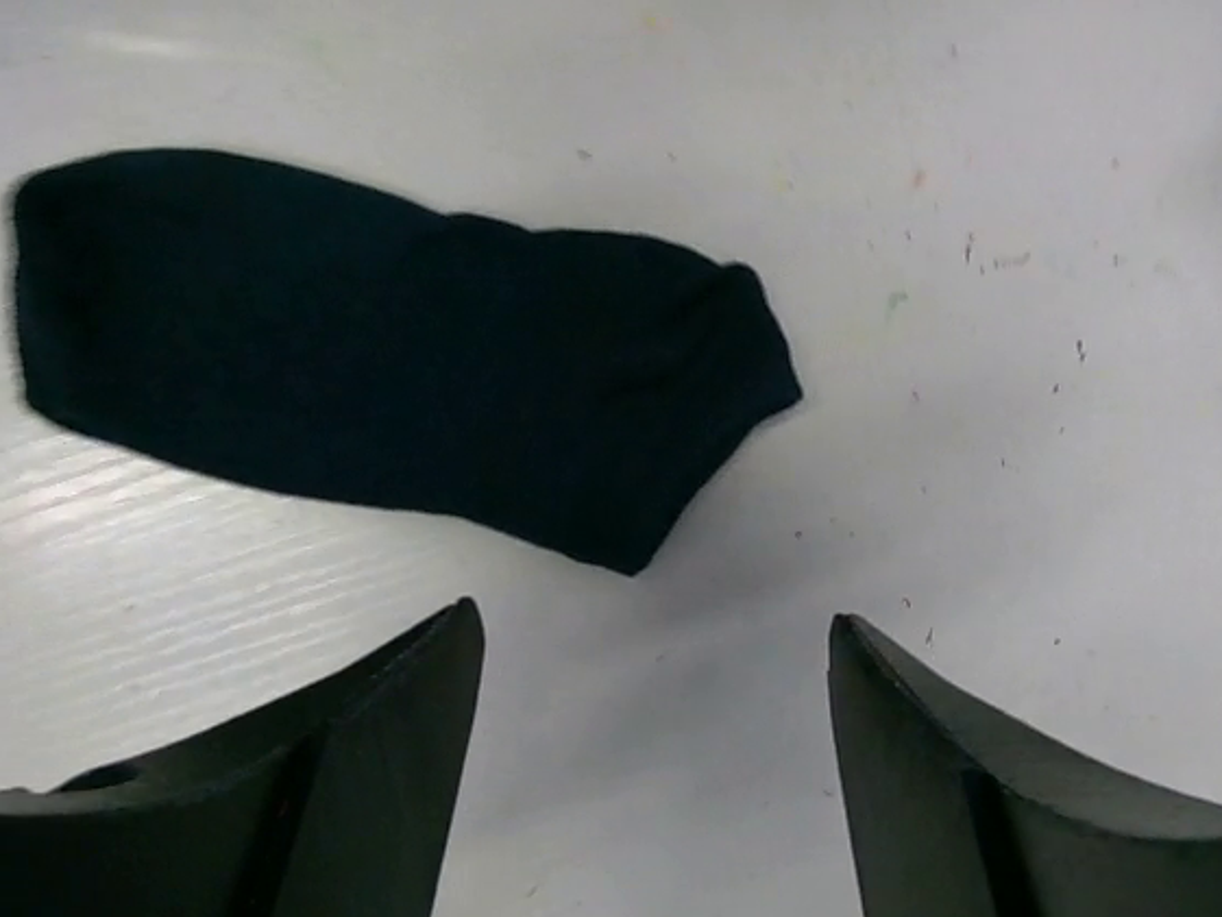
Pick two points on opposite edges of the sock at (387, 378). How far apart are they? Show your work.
True size ≈ 8.0 cm
Endpoints: (358, 504), (427, 209)
Apparent size = √((427 - 358)² + (504 - 209)²) = 303 px
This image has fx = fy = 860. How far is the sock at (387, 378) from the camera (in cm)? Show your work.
Distance from the camera = focal length × true size / apparent size = 860 × 8.0 / 303 = 22.7 cm
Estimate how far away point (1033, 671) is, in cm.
28.5
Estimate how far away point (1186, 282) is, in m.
0.292
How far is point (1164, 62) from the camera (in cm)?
28.5
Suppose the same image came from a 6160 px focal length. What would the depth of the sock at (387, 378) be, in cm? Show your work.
Distance from the camera = focal length × true size / apparent size = 6160 × 8.0 / 303 = 162.6 cm
